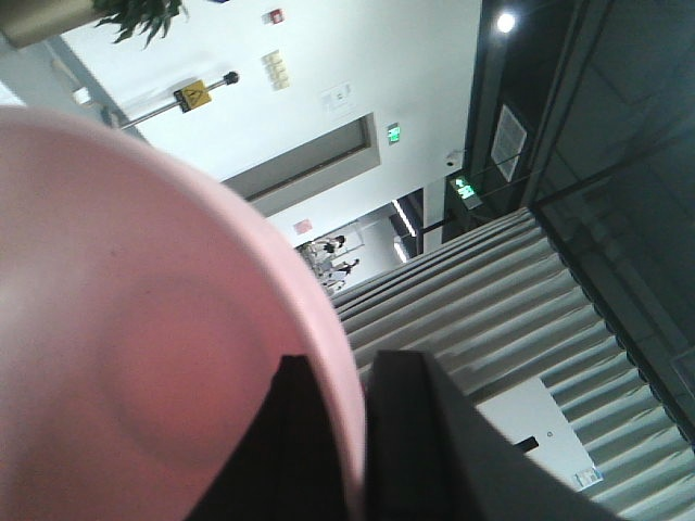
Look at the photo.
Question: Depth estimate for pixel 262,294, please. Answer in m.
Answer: Looks like 0.141 metres.

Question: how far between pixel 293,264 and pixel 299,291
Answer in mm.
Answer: The distance is about 12 millimetres.

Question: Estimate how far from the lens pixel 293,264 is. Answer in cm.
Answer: Roughly 10.3 centimetres from the viewpoint.

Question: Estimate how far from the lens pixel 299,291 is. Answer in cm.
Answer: I'd estimate 9.3 centimetres.

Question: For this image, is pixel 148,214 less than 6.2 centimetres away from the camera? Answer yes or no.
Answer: No

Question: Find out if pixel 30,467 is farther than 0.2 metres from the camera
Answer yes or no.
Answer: No

